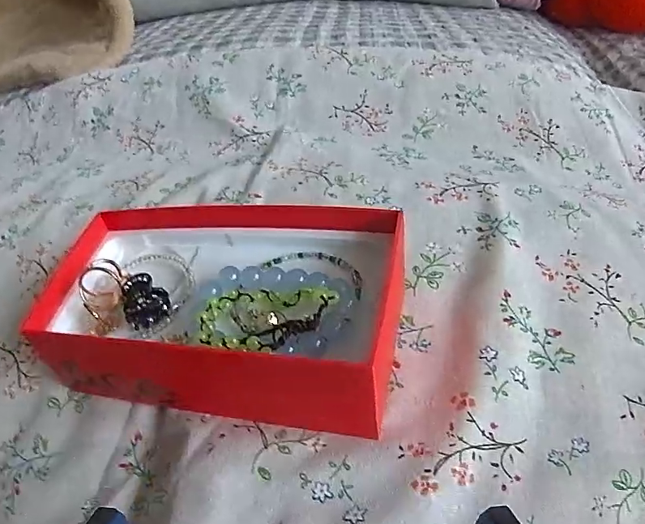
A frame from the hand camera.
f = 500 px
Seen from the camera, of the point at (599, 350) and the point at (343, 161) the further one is the point at (343, 161).
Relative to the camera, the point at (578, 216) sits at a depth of 31.6 centimeters.
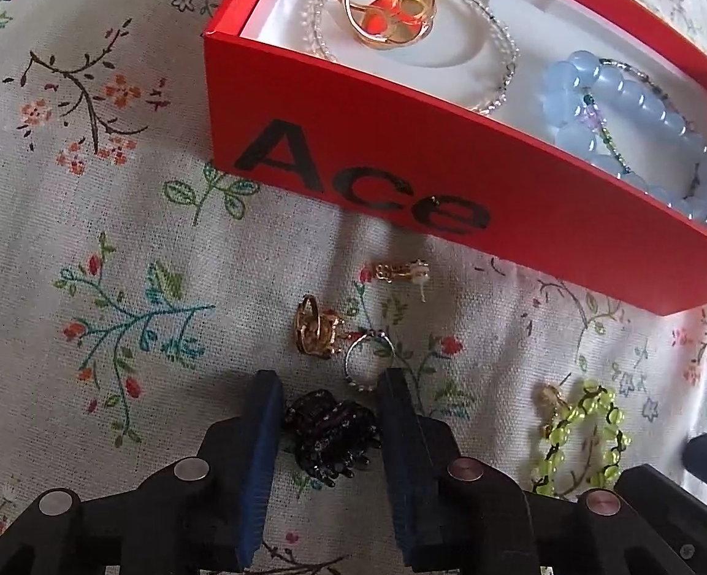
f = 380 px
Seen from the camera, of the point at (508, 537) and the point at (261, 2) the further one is the point at (261, 2).
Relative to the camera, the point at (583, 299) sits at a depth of 14.4 centimeters.
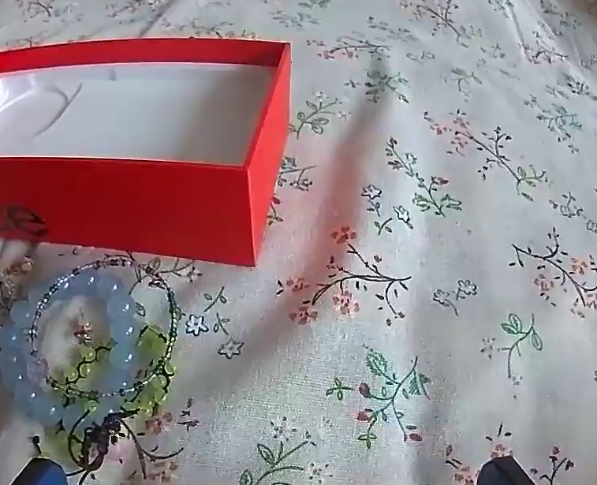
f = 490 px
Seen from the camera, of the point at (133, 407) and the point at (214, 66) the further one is the point at (214, 66).
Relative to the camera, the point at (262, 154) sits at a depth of 19.1 centimeters.
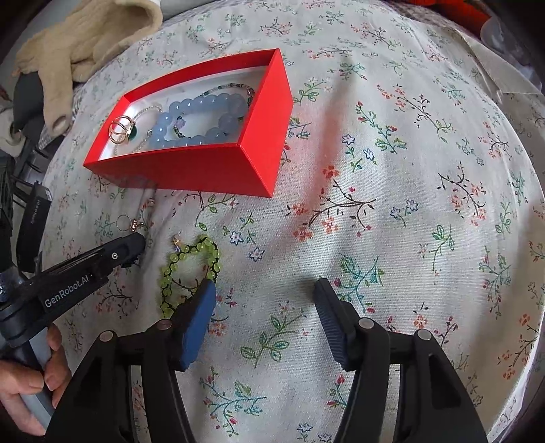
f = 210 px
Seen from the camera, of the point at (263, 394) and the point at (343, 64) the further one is the point at (343, 64).
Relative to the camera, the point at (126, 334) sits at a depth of 13.9 centimeters.
